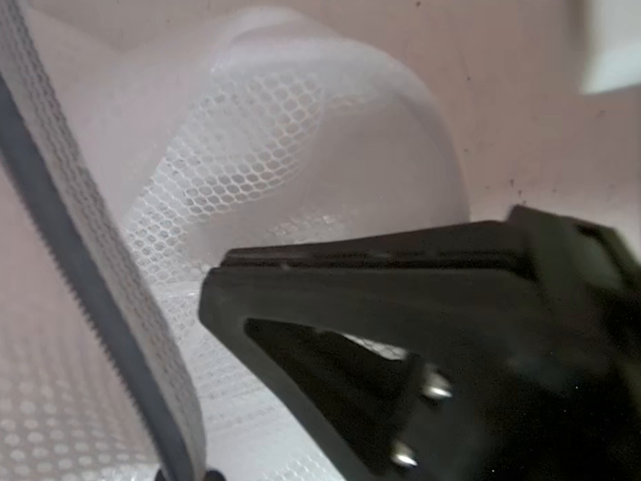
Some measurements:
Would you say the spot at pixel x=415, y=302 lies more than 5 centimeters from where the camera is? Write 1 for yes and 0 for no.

1

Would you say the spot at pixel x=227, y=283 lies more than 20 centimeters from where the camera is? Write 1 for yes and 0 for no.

0

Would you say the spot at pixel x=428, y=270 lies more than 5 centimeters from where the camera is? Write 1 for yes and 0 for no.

1

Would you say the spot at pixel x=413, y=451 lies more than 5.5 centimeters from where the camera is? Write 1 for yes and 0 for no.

1

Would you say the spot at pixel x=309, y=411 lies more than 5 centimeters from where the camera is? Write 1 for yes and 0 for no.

1

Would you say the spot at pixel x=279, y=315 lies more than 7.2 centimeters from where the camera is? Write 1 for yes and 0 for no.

1

